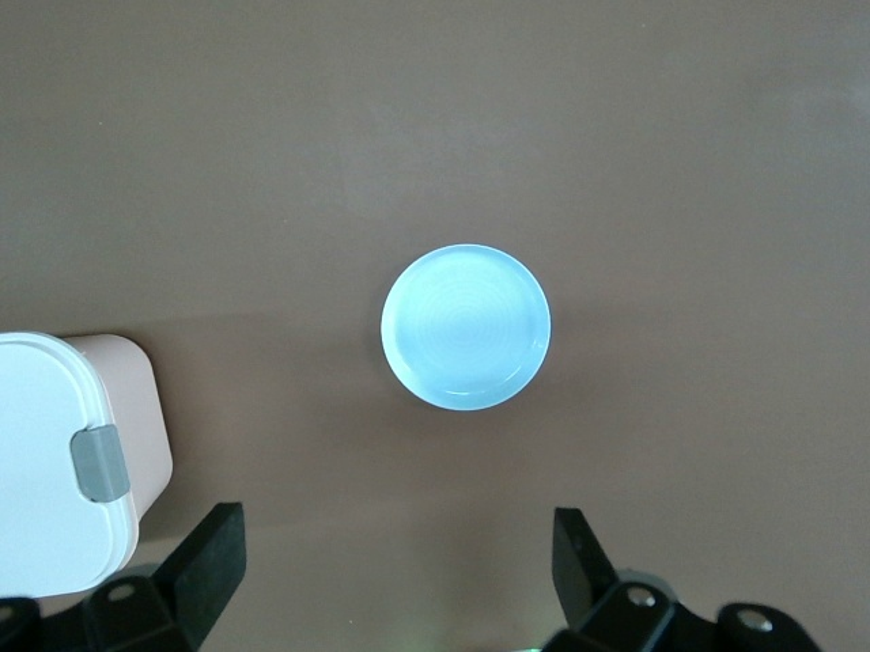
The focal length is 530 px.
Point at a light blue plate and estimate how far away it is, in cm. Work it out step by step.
Pixel: (465, 325)
Edges: (381, 328), (551, 328)
Size in the image = 551 - 381 = 170 px
True size ≈ 18.6 cm
Depth = focal length * true size / size in the image = 530 * 18.6 / 170 = 58.0 cm
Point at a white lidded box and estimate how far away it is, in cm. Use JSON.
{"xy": [56, 463], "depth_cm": 44.0}
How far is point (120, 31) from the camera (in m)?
0.53
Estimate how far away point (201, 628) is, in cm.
12.1
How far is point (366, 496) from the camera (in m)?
0.62
